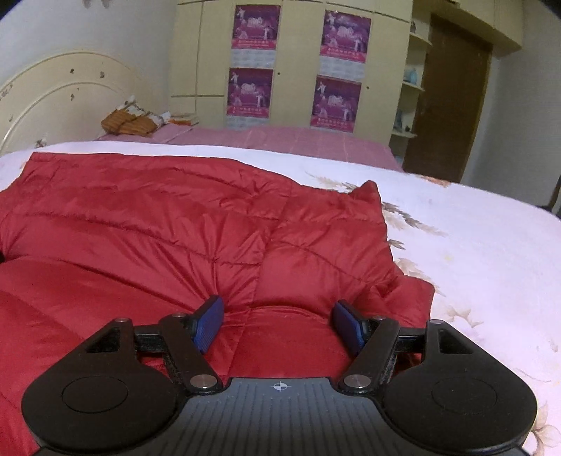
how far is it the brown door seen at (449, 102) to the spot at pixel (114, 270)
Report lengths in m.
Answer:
3.09
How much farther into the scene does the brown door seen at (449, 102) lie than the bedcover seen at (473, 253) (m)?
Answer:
1.81
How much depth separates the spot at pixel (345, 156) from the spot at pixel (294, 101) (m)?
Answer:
0.67
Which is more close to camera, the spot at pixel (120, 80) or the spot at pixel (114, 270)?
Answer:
spot at pixel (114, 270)
